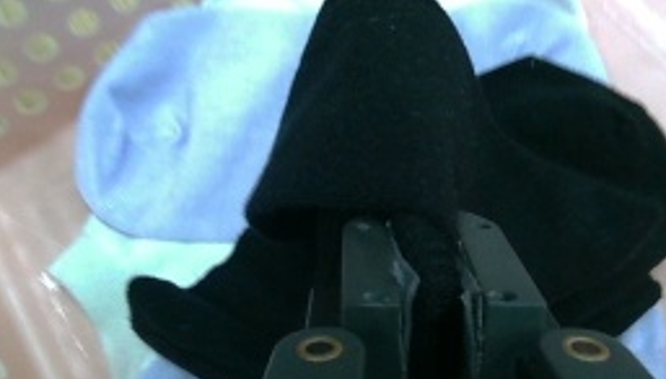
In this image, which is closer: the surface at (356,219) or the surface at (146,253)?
Between the surface at (356,219) and the surface at (146,253), the one closer to the camera is the surface at (356,219).
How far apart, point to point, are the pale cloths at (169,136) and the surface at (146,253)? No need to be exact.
The vector from the pale cloths at (169,136) to the surface at (146,253) has a length of 4 centimetres.
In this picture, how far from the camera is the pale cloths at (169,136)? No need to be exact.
From where the picture was taken, the pale cloths at (169,136) are about 20 centimetres away.
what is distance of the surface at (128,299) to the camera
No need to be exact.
The image puts the surface at (128,299) at a depth of 16 centimetres.
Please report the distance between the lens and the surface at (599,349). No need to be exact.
Relative to the camera, the surface at (599,349) sits at a depth of 7 centimetres.
